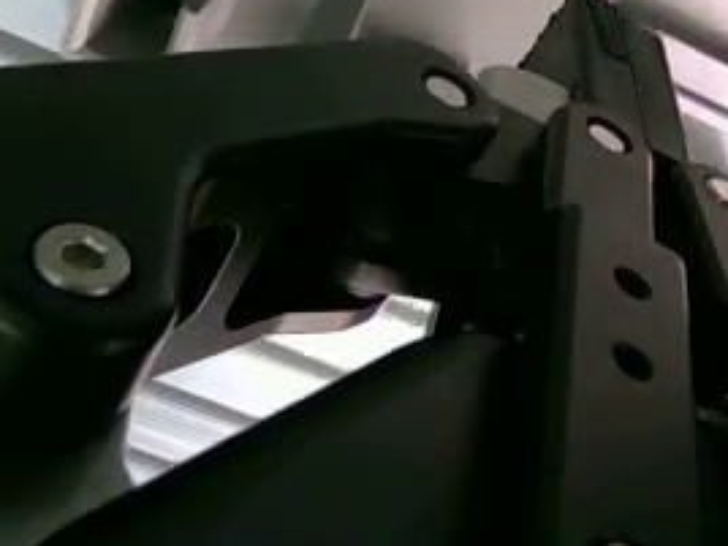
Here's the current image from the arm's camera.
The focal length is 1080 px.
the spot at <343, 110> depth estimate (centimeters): 11
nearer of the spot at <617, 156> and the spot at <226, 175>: spot at <226, 175>
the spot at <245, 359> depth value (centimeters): 41
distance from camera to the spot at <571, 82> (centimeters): 14
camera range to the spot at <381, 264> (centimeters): 12
